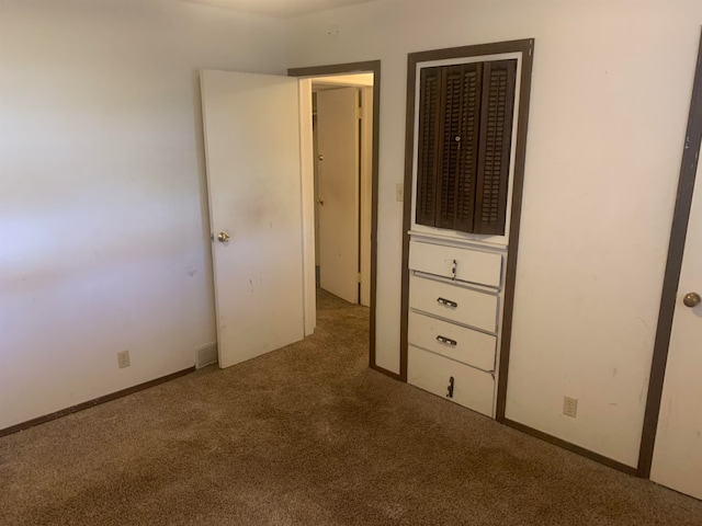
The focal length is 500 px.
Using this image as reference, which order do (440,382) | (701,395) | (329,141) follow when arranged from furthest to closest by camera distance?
(329,141)
(440,382)
(701,395)

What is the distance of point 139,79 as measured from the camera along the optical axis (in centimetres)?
289

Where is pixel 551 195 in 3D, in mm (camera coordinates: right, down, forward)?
(974, -328, 2445)

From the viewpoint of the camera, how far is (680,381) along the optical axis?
220 cm

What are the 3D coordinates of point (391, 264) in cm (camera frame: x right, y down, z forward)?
(26, 1, 321)

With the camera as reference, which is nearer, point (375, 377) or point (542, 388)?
point (542, 388)

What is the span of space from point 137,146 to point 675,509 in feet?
10.7

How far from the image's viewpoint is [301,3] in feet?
9.94

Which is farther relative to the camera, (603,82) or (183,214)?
(183,214)

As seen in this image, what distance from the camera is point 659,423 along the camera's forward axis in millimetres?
2285

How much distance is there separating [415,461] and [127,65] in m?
2.65

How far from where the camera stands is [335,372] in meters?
3.43

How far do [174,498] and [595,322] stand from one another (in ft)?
6.90

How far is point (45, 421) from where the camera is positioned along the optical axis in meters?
2.84

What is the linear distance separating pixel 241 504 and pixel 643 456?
186cm

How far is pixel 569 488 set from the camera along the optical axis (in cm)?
231

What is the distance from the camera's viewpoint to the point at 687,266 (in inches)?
82.8

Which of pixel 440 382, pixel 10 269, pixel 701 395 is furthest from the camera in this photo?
pixel 440 382

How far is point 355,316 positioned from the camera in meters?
4.44

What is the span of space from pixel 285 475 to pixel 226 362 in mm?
1248

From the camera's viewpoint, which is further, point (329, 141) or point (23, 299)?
point (329, 141)

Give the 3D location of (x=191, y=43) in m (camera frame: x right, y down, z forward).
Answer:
(-0.98, -1.35, 3.08)

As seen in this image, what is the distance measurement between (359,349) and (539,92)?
2183mm
